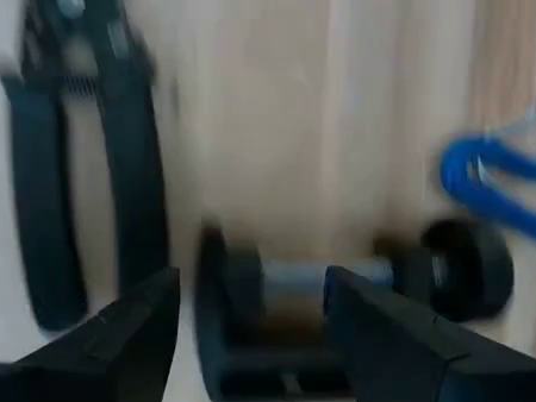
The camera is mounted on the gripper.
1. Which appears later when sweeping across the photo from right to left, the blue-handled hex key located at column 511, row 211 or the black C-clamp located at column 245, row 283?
the black C-clamp
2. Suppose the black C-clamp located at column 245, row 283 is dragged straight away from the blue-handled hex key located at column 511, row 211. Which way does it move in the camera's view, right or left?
left
